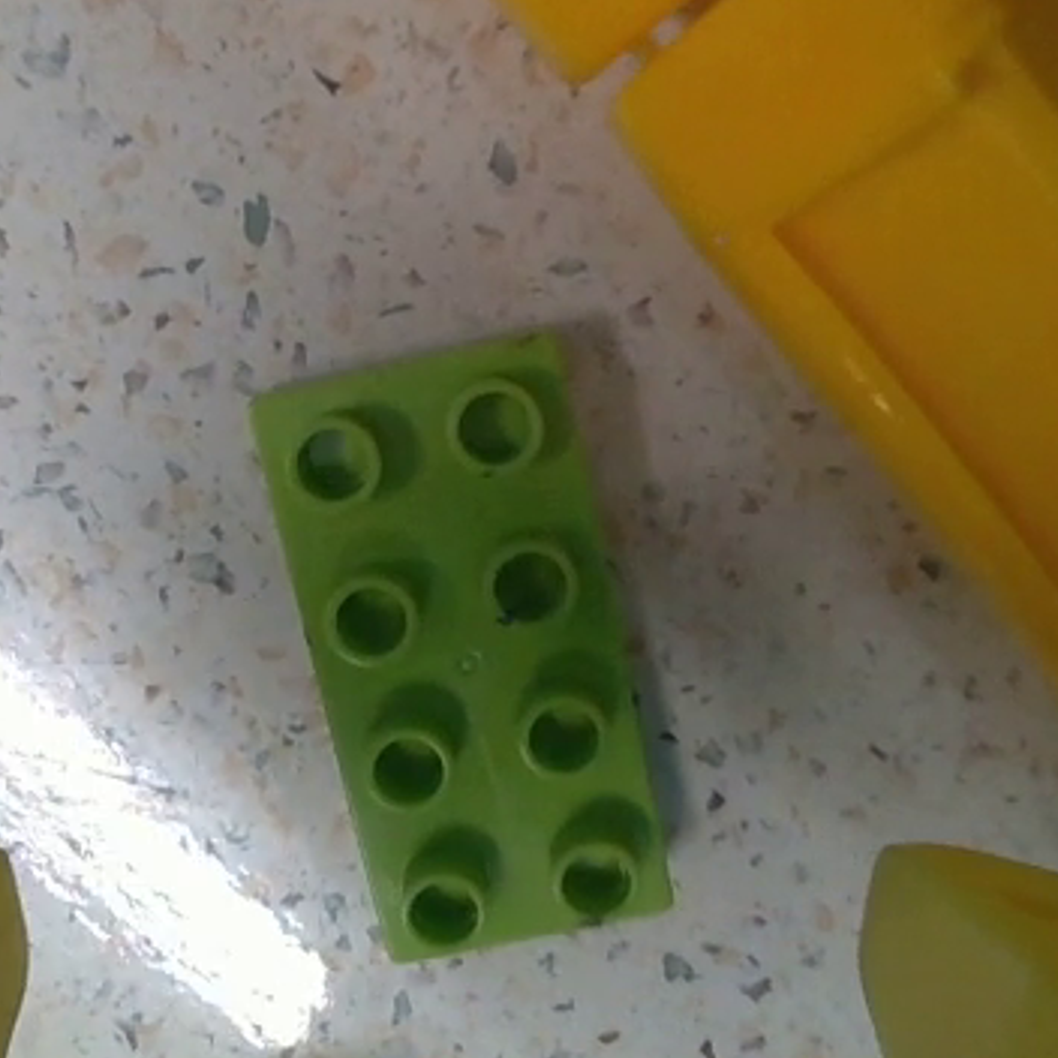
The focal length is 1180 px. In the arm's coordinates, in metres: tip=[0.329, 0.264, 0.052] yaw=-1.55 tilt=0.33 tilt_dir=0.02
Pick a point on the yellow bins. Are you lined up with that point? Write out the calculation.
Yellow bins: pixel (960, 157)
Spot straight below the gripper: (439, 771)
Gap right in the image ≈ 0.035 m
Gap up in the image ≈ 0.056 m
Image right, in the arm's axes = (cos(yaw), sin(yaw)) = (cos(-1.55), sin(-1.55)) = (0.021, -1.000)
Image up, in the arm's axes = (-sin(yaw), cos(yaw)) = (1.000, 0.021)
Move = gap right * image right + gap up * image up = 0.035 * (0.021, -1.000) + 0.056 * (1.000, 0.021) = (0.057, -0.034) m
New position = tip + move = (0.329, 0.264) + (0.057, -0.034) = (0.386, 0.230) m
Distance to move = sqrt(0.057^2 + (-0.034)^2) = 0.066 m
Lined up (within 0.02 m)? 0.066 >= 0.02, so no
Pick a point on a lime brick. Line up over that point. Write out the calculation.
Lime brick: pixel (464, 650)
Spot straight below the gripper: (439, 771)
Gap right in the image ≈ 0.002 m
Gap up in the image ≈ 0.012 m
Image right, in the arm's axes = (cos(yaw), sin(yaw)) = (cos(-1.55), sin(-1.55)) = (0.021, -1.000)
Image up, in the arm's axes = (-sin(yaw), cos(yaw)) = (1.000, 0.021)
Move = gap right * image right + gap up * image up = 0.002 * (0.021, -1.000) + 0.012 * (1.000, 0.021) = (0.012, -0.002) m
New position = tip + move = (0.329, 0.264) + (0.012, -0.002) = (0.341, 0.262) m
Distance to move = sqrt(0.012^2 + (-0.002)^2) = 0.012 m
Lined up to begin with (within 0.02 m)? 0.012 < 0.02, so yes
